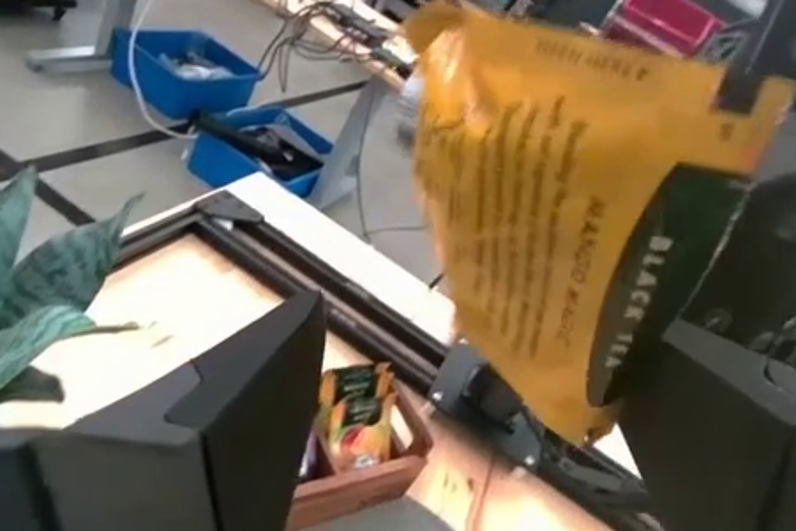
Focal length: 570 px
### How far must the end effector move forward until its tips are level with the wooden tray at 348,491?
8.6 in.

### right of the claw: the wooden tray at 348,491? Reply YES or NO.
NO.

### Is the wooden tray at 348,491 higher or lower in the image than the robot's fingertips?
Lower.

